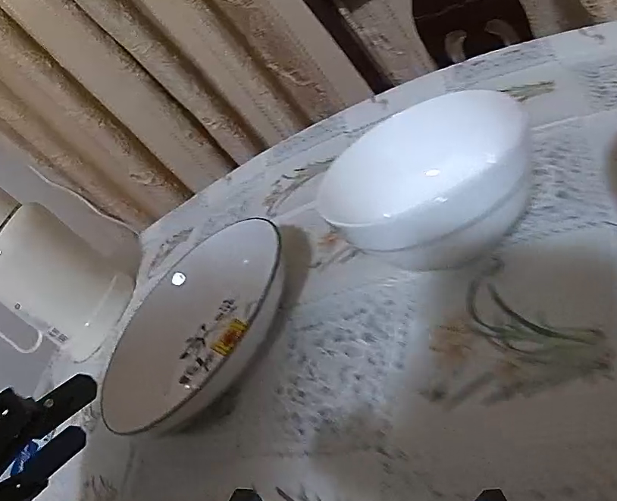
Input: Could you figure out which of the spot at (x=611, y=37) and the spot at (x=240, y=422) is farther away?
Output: spot at (x=611, y=37)
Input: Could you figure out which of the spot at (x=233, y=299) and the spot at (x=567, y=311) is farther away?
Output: spot at (x=233, y=299)
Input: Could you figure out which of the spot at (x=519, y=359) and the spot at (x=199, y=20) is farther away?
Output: spot at (x=199, y=20)
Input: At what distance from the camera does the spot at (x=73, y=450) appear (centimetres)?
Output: 27.5
